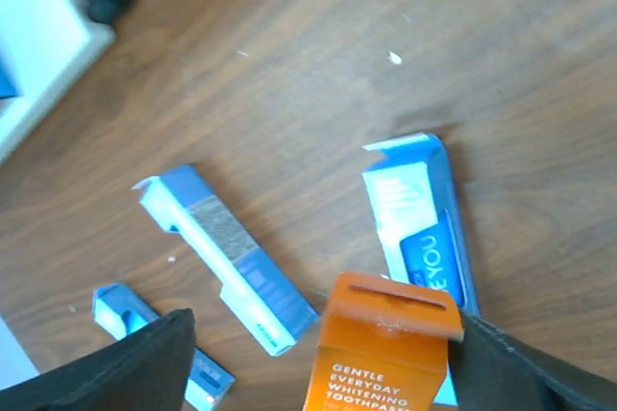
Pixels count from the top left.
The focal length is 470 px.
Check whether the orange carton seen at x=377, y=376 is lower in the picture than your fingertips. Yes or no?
yes
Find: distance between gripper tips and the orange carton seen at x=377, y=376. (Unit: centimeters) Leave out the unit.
2.9
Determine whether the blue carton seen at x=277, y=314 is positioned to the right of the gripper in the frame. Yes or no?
no
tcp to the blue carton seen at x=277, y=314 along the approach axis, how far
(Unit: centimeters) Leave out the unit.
10.9
